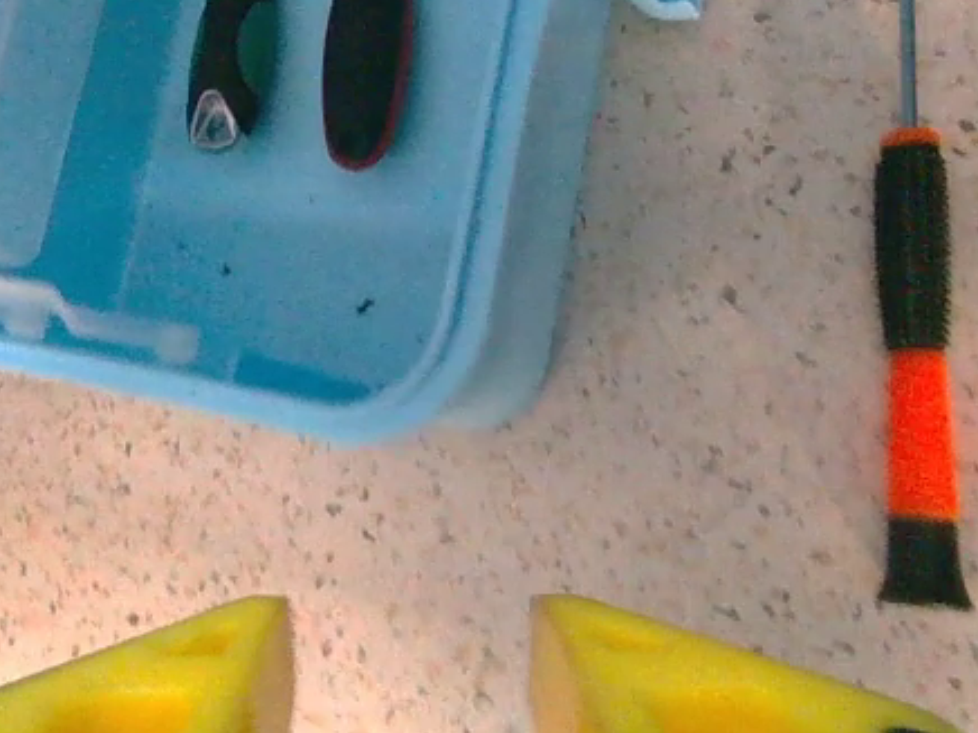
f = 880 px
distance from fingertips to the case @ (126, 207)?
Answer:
I'd put it at 20.8 cm.
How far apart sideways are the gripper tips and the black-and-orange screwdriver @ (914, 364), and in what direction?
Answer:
It's 9.9 cm to the right.
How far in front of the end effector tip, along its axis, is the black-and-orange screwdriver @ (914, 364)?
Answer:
8.1 cm.
